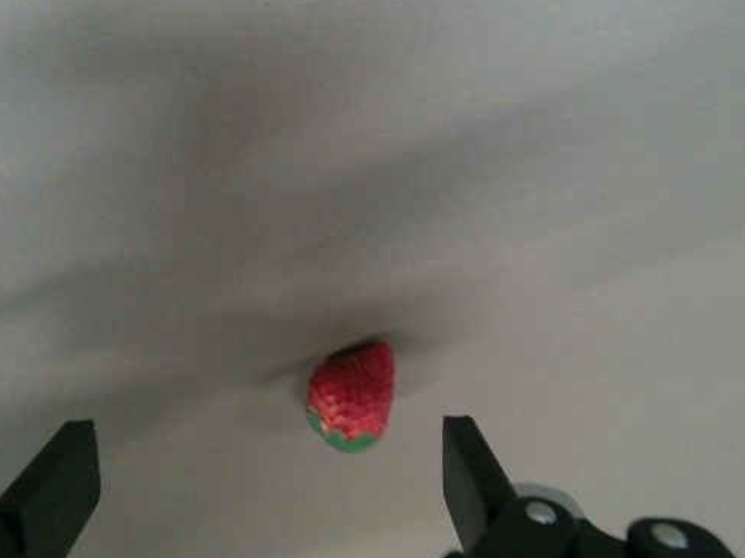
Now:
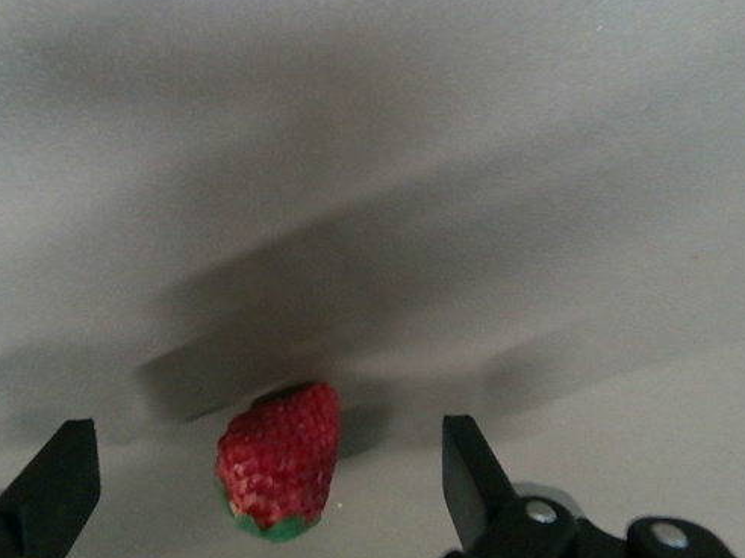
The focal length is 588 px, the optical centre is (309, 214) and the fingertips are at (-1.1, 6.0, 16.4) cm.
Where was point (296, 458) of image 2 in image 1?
[371, 391]
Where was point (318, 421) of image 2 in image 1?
[383, 367]
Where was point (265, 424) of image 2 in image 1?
[347, 369]
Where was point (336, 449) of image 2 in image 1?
[397, 387]
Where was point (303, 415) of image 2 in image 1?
[372, 363]
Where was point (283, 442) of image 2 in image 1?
[362, 380]
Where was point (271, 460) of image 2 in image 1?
[354, 392]
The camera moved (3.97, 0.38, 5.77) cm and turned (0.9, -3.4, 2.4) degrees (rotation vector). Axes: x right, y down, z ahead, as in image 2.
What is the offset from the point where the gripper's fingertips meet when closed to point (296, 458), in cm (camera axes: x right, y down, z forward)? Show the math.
Same point in image 1: (371, 391)
Lens distortion: small
With the camera's turn undone = (371, 391) rotated by (-0.9, 3.4, -2.4) degrees = (415, 399)
Shift in x = 415 − 296 = 119 px
Pixels from centre = 415 − 309 = 106 px
Depth = (focal length × move right − pixels from centre × move ahead) ÷ shift = (588 × 3.97 − 106 × 5.77) ÷ 119 = (2334.36 − 611.62) ÷ 119 = 1722.74 ÷ 119 = 14.5 cm
Right of the camera = (x − centre x) × depth ÷ focal length = (296 − 309) × 14.5 ÷ 588 = -0.3 cm
Down from the camera = (y − centre y) × depth ÷ focal length = (458 − 214) × 14.5 ÷ 588 = 6.0 cm
Offset = (right, down, depth) − fingertips = (-0.3, 6.0, 14.5) − (-1.1, 6.0, 16.4) = (0.8, 0.0, -1.9) cm
Between the fingers? yes
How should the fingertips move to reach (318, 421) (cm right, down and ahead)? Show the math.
Same point in image 1: (383, 367)
Lens distortion: small
With the camera's turn undone = (383, 367) rotated by (-0.9, 3.4, -2.4) degrees = (426, 374)
Shift in x = 426 − 318 = 108 px
Pixels from centre = 426 − 309 = 117 px
Depth = (focal length × move right − pixels from centre × move ahead) ÷ shift = (588 × 3.97 − 117 × 5.77) ÷ 108 = (2334.36 − 675.09) ÷ 108 = 1659.27 ÷ 108 = 15.4 cm
Right of the camera = (x − centre x) × depth ÷ focal length = (318 − 309) × 15.4 ÷ 588 = 0.2 cm
Down from the camera = (y − centre y) × depth ÷ focal length = (421 − 214) × 15.4 ÷ 588 = 5.4 cm
Offset = (right, down, depth) − fingertips = (0.2, 5.4, 15.4) − (-1.1, 6.0, 16.4) = (1.3, -0.6, -1.0) cm
Between the fingers? yes
